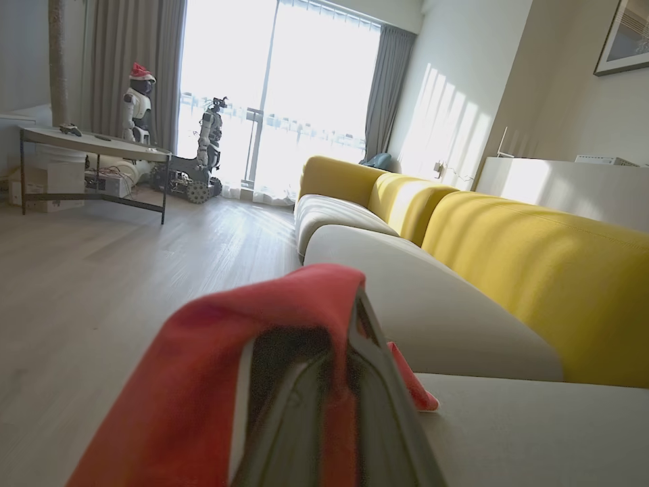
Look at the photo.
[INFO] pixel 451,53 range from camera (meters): 2.8
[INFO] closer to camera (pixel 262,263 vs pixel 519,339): pixel 519,339
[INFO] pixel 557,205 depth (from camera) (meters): 1.3
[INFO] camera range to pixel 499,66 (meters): 2.1
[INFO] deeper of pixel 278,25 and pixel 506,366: pixel 278,25
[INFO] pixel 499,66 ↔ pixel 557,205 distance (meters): 1.2
